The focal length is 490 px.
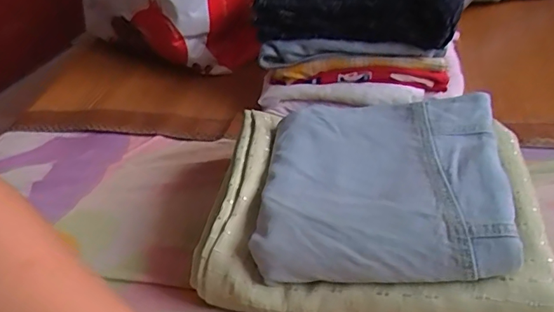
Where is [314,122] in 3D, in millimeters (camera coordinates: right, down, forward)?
(45, -39, 579)

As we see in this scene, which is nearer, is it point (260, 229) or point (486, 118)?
point (260, 229)

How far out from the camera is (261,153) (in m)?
0.571

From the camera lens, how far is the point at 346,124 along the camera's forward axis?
1.890 ft

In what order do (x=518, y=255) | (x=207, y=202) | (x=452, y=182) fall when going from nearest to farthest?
(x=518, y=255)
(x=452, y=182)
(x=207, y=202)

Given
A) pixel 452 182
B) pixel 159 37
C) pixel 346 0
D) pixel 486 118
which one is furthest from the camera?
pixel 159 37

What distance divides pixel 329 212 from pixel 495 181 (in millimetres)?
155

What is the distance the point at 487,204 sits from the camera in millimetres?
442

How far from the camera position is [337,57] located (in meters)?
0.732

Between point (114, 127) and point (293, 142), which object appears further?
point (114, 127)

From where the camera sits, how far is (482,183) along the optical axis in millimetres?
455

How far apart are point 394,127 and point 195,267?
271 mm

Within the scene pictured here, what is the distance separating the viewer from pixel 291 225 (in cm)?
46.9

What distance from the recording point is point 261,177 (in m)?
0.550

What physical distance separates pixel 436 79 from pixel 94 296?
1.813ft

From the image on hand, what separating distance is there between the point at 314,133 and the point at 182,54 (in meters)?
0.411

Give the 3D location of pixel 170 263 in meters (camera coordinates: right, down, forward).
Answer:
(-0.123, 0.124, 0.570)

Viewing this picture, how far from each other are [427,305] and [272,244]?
15.2 cm

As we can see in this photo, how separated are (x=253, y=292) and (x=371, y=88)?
0.369m

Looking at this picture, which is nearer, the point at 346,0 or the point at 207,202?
the point at 207,202

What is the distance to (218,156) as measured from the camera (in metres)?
0.697

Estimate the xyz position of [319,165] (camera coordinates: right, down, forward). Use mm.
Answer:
(45, 11, 529)

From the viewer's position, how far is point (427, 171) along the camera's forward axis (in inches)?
19.74
